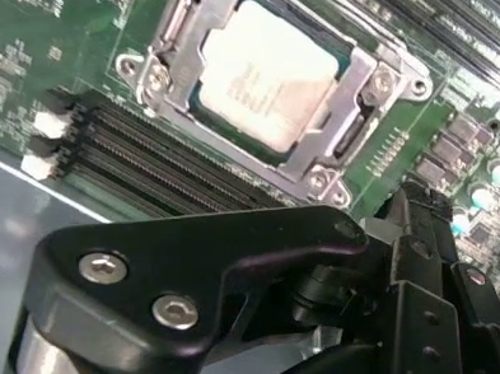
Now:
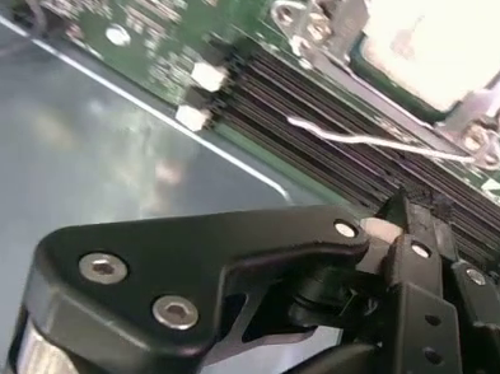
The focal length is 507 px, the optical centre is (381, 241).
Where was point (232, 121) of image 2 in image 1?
[82, 171]
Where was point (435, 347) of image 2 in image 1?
on the gripper
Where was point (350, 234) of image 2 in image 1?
on the gripper
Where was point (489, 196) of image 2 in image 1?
hidden
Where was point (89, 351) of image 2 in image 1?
on the gripper
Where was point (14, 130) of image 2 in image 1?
out of view
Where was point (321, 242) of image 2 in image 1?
on the gripper
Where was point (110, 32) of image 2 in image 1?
out of view
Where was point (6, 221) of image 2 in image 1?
out of view
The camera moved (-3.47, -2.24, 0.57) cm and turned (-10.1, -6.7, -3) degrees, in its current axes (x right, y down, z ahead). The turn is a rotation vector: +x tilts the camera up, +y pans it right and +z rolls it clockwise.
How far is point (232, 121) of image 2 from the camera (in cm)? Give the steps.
In image 1: (82, 171)
Lens distortion: small
Without the rotation = (82, 171) rotated by (10.1, 6.7, 3) degrees = (153, 70)
Shift in x = 153 − 232 = -79 px
Pixels from centre = 153 − 381 = -228 px
Depth = (focal length × move right − pixels from centre × move ahead) / shift = (507 × (-3.47) − (-228) × 0.57) / (-79) = (-1759.29 − (-129.96)) / (-79) = -1629.33 / (-79) = 20.6 cm
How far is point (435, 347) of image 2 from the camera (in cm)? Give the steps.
In image 1: it moves with the camera, so can't triangulate
Depth by eye ≈ 8.4 cm
